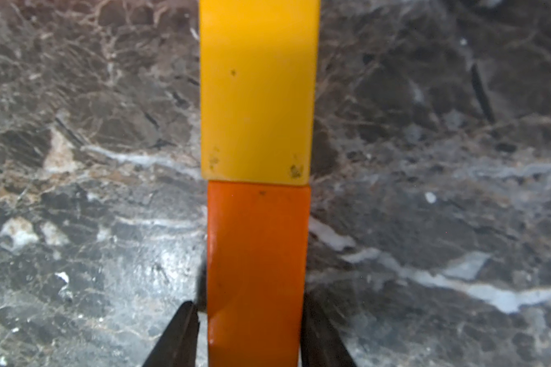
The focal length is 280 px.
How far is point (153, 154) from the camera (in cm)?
9.2
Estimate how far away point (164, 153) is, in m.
0.09
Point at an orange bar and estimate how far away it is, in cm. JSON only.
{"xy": [257, 264], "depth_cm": 8.0}
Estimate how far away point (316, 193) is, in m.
0.09
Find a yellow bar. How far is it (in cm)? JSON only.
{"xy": [260, 49], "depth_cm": 6.8}
